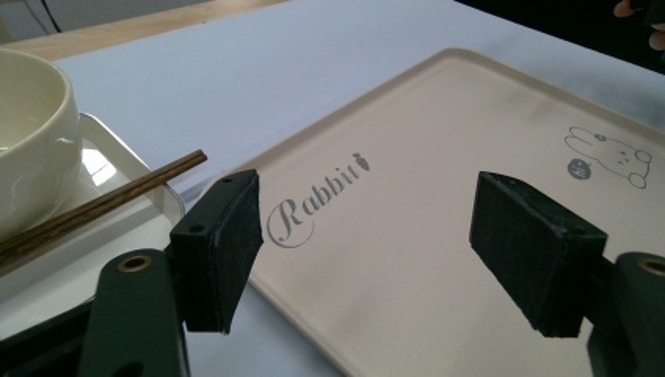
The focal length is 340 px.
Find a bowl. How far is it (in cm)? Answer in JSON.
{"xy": [39, 131], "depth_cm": 14.5}
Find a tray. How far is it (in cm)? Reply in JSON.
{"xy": [52, 285], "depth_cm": 16.7}
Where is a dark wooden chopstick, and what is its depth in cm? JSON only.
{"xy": [21, 247], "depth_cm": 15.7}
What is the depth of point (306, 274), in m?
0.188
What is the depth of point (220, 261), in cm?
7.2
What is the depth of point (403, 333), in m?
0.172
